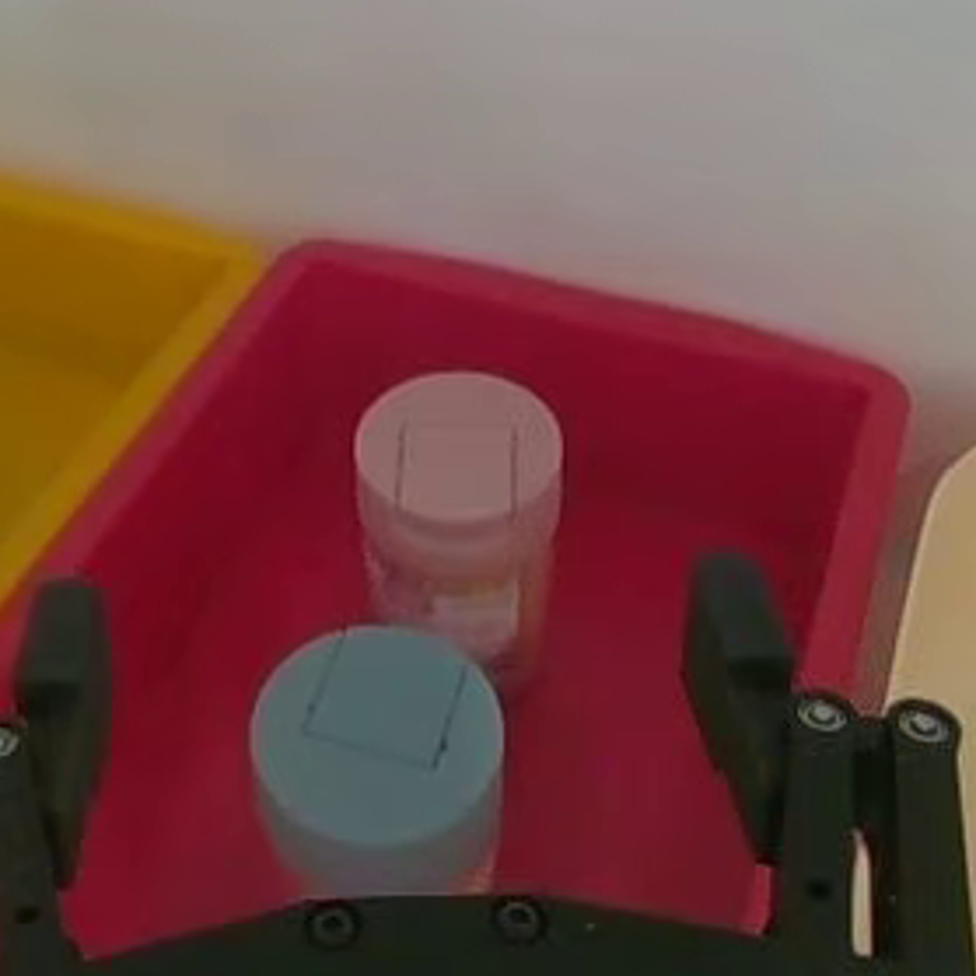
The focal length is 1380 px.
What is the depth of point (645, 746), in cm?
35.5
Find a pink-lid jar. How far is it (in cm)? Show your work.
Location: (456, 449)
Edge pixels: (365, 531), (554, 531)
Apparent size = 554 - 365 = 189 px
Actual size ≈ 4.4 cm
Distance from the camera = focal length * actual size / apparent size = 1380 * 4.4 / 189 = 32.1 cm
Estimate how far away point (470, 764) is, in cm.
26.1
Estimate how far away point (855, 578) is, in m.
0.309
